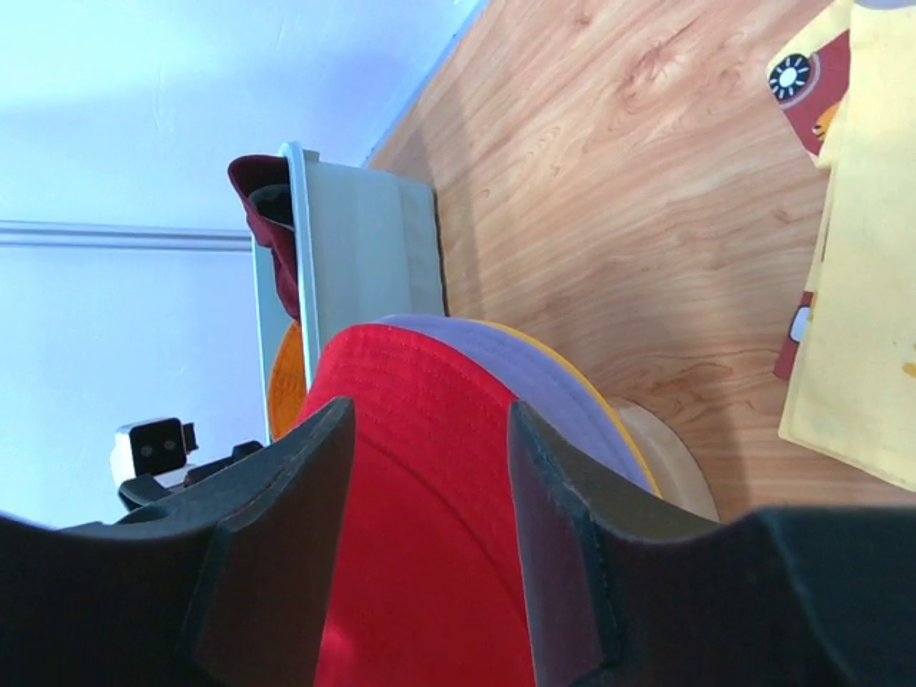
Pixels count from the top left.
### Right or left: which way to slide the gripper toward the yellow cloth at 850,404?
Should be right.

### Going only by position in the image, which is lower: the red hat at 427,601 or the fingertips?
The red hat at 427,601 is lower in the image.

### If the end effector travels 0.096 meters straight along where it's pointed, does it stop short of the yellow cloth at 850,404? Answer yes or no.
No

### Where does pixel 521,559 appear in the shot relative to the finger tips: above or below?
Pixel 521,559 appears below the finger tips in the shot.

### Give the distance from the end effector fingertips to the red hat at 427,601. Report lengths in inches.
Close to 3.6 inches.

